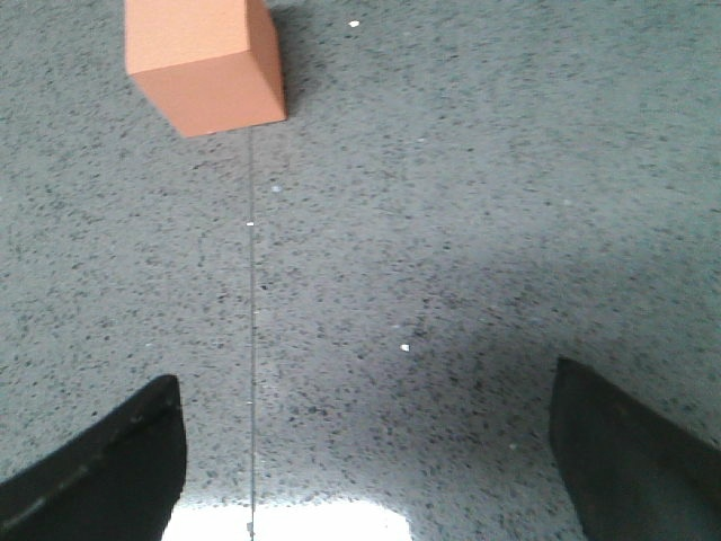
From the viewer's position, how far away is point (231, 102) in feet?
0.958

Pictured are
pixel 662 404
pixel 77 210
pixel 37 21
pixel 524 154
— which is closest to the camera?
pixel 662 404

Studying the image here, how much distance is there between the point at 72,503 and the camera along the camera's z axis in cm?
7.4

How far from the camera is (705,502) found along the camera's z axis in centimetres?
6.7

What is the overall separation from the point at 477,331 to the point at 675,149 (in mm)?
138

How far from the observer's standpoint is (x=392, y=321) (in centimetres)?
27.6

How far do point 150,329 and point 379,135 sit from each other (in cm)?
16.0

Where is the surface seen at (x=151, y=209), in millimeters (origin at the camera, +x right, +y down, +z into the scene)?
(-114, -27, 310)

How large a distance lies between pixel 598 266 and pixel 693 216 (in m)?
0.052

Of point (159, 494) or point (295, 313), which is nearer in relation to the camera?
point (159, 494)

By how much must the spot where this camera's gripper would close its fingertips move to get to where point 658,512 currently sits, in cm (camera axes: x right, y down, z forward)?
(3.9, 0.4, -3.8)

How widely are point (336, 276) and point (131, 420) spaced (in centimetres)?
19.6

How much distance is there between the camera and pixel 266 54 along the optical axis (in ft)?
0.954

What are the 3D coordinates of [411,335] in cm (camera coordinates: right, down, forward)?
(2.7, 3.8, 27.3)

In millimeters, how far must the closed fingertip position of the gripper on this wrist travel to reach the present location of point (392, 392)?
154

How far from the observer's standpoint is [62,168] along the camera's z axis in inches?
12.78

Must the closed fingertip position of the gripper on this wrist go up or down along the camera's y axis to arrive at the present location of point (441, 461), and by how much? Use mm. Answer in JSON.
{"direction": "down", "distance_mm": 61}

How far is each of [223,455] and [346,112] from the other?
0.629 ft

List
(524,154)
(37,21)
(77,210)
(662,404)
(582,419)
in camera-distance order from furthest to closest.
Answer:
1. (37,21)
2. (77,210)
3. (524,154)
4. (662,404)
5. (582,419)

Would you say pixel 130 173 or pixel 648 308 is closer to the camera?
pixel 648 308

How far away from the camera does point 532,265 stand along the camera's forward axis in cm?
27.5

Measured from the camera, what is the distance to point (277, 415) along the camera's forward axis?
10.62 inches

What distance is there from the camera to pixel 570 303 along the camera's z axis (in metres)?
0.268

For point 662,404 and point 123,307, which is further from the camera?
point 123,307

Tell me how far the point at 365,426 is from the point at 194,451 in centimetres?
8.4

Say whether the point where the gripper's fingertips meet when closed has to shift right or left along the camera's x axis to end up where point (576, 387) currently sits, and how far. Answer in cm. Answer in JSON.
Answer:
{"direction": "right", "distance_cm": 3.7}

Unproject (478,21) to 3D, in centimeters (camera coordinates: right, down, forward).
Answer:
(6.9, -13.4, 31.9)
